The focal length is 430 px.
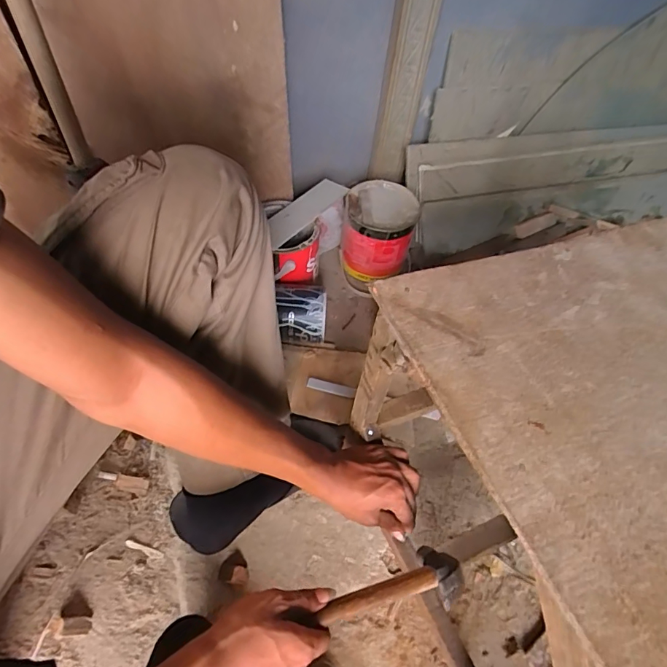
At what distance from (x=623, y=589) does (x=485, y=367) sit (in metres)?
0.148

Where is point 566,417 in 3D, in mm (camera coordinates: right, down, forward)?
(163, 58, 303)

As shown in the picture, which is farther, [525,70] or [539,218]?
[539,218]

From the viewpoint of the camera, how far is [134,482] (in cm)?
68.9

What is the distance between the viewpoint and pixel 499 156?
3.178 ft

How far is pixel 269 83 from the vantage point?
71.4 centimetres

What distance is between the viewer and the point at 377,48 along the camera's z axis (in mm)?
785

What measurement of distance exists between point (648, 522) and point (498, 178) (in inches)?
34.73

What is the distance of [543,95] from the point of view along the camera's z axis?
0.962m

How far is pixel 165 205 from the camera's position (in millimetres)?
348

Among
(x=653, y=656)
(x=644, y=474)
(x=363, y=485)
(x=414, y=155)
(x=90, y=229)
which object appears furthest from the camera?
(x=414, y=155)

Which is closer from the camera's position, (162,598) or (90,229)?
(90,229)

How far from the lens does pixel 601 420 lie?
30.5 centimetres

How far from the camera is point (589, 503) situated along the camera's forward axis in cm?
26.7

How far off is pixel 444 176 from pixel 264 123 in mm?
406

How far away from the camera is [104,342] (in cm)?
29.4

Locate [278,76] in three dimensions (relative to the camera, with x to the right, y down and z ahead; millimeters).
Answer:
(-93, -430, 713)

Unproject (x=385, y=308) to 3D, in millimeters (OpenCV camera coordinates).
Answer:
(42, -20, 349)

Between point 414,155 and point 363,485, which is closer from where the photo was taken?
point 363,485

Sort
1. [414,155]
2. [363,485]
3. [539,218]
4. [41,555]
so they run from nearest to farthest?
[363,485], [41,555], [414,155], [539,218]

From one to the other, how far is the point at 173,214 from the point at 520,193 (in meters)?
0.903

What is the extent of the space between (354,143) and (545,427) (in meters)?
0.835

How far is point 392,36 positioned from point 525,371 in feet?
2.313
